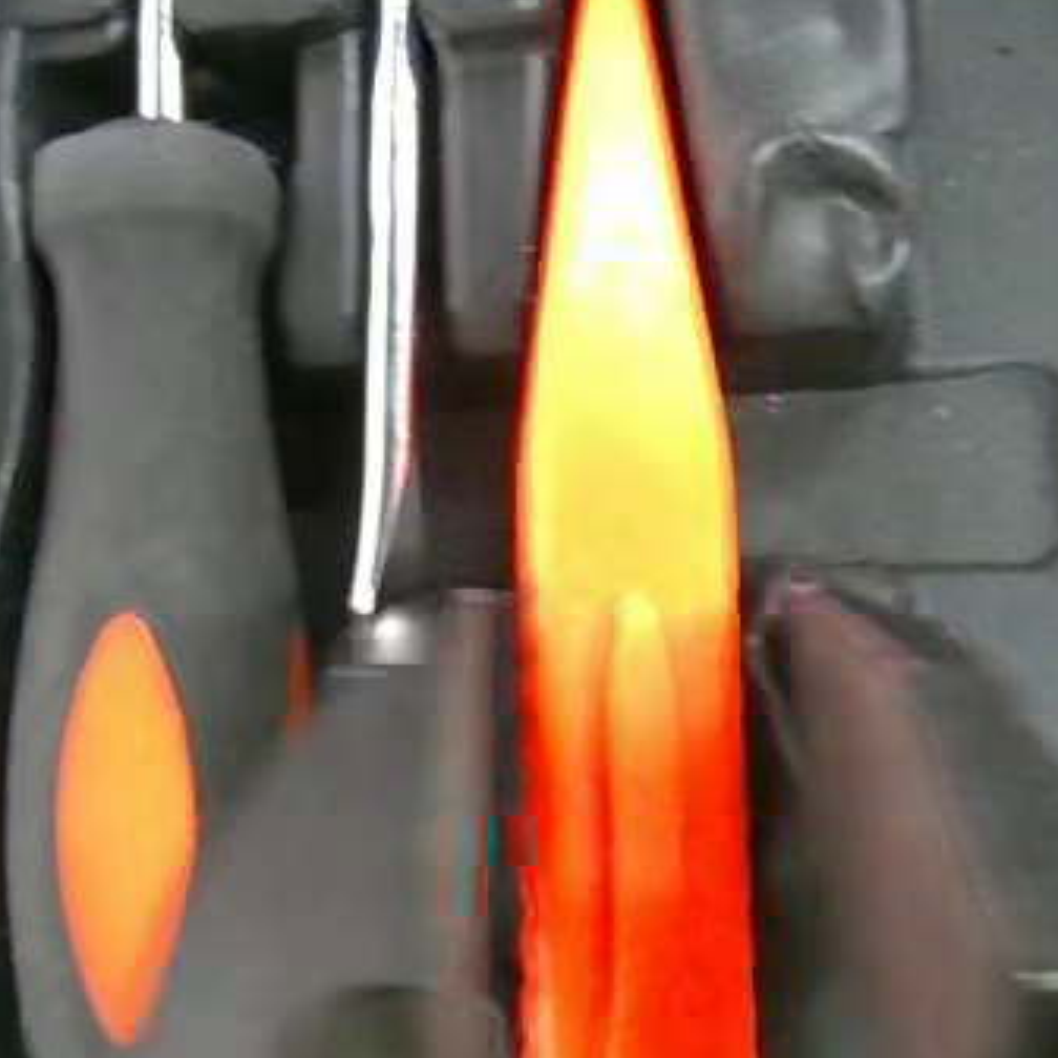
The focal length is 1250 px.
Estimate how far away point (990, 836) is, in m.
0.068
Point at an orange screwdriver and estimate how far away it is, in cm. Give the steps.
Location: (625, 625)
Edges: (522, 605), (739, 596)
Size in the image = sqrt((739 - 522)^2 + (605 - 596)^2) = 217 px
True size ≈ 1.7 cm
Distance = focal length * true size / size in the image = 1250 * 1.7 / 217 = 9.8 cm
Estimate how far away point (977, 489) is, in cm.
11.3
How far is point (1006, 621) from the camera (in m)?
0.112
